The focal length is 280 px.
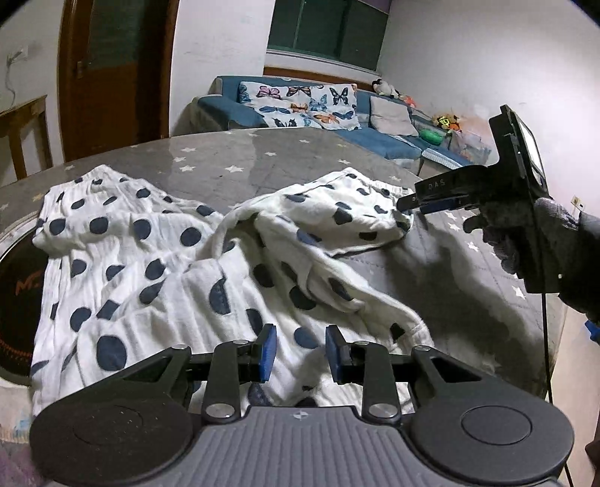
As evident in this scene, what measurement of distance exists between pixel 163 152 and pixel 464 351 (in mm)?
513

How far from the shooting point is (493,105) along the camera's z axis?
6.547 feet

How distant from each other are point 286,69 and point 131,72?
4.890 ft

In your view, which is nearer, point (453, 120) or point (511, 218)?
point (511, 218)

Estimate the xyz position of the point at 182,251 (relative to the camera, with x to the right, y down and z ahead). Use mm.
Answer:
(-103, -10, 224)

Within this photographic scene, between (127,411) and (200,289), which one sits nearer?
(127,411)

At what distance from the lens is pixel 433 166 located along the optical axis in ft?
7.420

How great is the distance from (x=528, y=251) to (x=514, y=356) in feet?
0.335

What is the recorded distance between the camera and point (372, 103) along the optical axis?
2.440 m

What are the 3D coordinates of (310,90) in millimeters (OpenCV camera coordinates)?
(65, -1442, 1996)

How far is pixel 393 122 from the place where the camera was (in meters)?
2.555

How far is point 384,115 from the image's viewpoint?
2518 millimetres

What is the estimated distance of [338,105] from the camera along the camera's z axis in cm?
218.1

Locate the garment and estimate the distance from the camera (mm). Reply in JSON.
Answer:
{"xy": [168, 262], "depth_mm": 209}

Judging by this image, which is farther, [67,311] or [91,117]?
[91,117]

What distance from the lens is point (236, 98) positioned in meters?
1.787

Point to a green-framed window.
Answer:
(326, 27)

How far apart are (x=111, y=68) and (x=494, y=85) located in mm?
3467

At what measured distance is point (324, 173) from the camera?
1.403 feet
